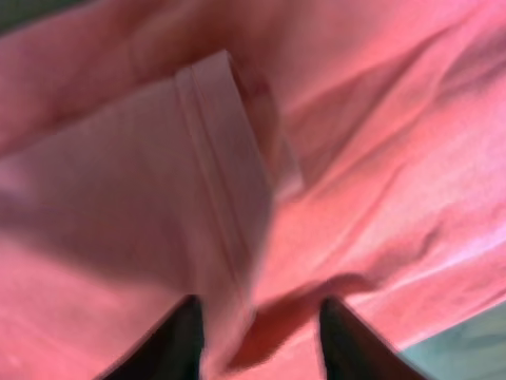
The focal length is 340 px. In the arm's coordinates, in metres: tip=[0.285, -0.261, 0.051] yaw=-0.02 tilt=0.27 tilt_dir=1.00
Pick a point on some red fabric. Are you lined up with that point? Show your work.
Red fabric: at (433, 93)
Going straight down, the gripper lands at: (243, 247)
Offset right in the image ≈ 0.081 m
Offset up in the image ≈ 0.063 m
Image right, in the arm's axes = (cos(yaw), sin(yaw)) = (cos(-0.02), sin(-0.02)) = (1.000, -0.020)
Image up, in the arm's axes = (-sin(yaw), cos(yaw)) = (0.020, 1.000)
Move = offset right * image right + offset up * image up = 0.081 * (1.000, -0.020) + 0.063 * (0.020, 1.000) = (0.082, 0.061) m
Target = tip + move = (0.285, -0.261) + (0.082, 0.061) = (0.367, -0.200) m
Length of the move = sqrt(0.082^2 + 0.061^2) = 0.102 m
Lined up (within 0.02 m)? 0.102 >= 0.02, so no
